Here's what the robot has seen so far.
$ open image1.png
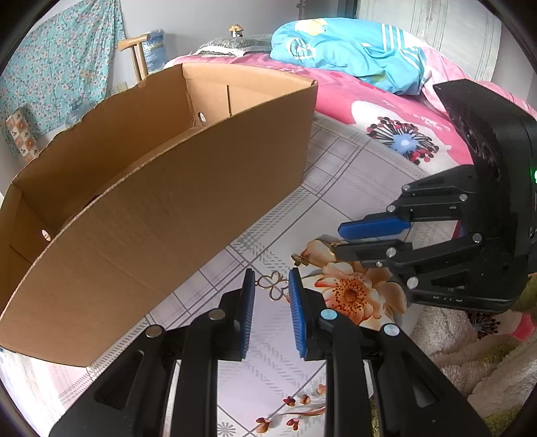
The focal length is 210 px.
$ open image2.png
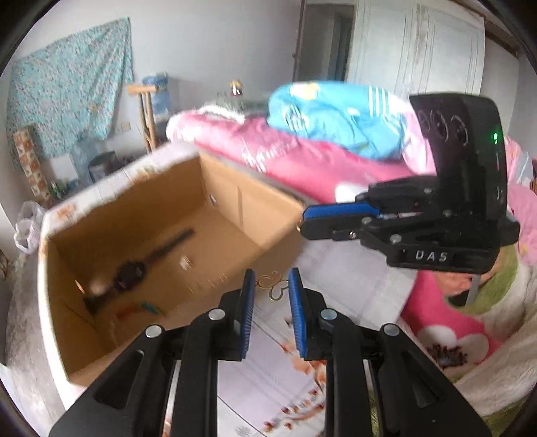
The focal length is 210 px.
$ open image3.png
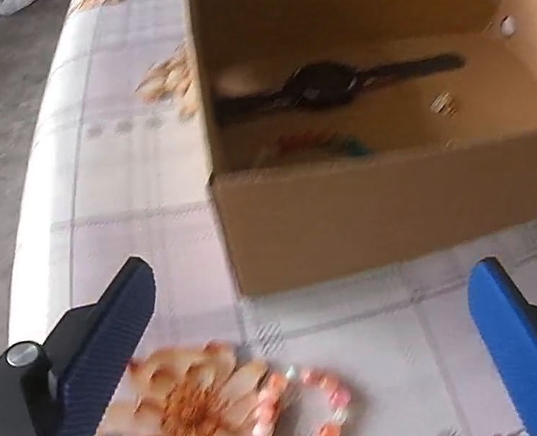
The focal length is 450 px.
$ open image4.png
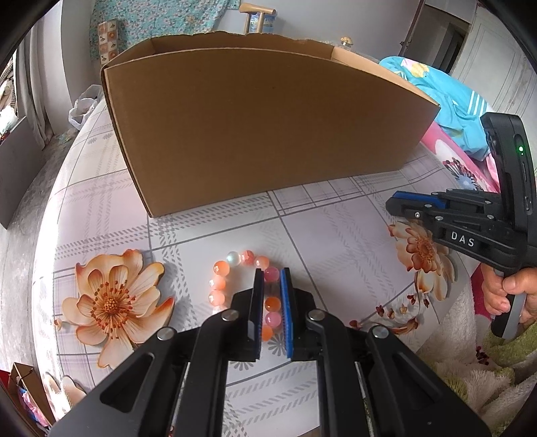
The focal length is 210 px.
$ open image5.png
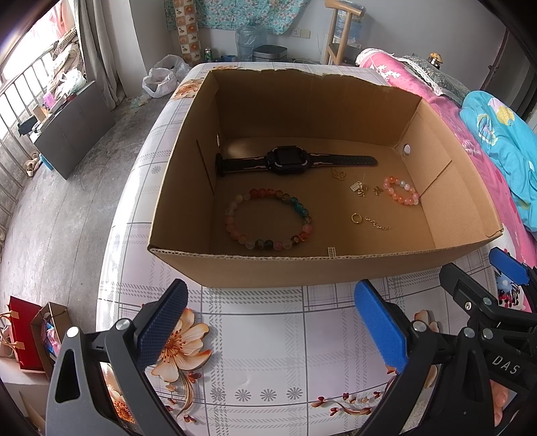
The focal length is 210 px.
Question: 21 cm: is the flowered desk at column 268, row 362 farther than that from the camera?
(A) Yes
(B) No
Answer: B

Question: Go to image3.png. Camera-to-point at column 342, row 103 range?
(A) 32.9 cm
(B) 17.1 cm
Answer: A

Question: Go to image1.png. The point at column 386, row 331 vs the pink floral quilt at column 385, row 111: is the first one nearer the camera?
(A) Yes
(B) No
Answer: A

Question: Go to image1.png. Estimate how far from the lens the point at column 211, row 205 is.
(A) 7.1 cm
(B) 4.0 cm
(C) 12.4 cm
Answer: C

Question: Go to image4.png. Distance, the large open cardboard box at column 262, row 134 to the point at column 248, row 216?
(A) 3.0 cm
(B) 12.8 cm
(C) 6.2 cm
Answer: C

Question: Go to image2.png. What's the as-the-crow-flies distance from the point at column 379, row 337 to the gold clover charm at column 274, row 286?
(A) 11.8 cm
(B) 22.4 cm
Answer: B

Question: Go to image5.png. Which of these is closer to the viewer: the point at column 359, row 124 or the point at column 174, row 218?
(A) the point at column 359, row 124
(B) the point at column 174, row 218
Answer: B

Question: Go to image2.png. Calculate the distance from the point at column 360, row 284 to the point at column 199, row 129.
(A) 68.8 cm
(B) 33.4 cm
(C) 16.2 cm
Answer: A

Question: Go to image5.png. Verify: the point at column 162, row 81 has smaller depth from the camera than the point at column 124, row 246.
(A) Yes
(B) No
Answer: B

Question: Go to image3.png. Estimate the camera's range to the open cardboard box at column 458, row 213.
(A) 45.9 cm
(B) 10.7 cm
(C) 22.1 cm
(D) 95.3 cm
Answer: C

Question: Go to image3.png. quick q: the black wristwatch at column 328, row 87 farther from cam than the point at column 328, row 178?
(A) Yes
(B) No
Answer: A

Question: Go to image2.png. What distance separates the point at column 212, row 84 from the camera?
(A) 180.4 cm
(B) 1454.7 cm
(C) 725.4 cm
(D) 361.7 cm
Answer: A

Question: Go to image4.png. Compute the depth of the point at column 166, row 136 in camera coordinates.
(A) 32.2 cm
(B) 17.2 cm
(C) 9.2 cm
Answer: C

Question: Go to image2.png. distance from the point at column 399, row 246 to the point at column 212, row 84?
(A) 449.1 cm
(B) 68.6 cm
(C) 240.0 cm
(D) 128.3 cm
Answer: C

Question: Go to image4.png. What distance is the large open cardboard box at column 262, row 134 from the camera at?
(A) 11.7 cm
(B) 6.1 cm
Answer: A

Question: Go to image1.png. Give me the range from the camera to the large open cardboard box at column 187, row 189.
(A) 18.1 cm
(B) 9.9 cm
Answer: B

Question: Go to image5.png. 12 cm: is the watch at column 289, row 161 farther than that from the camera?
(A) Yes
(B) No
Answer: A

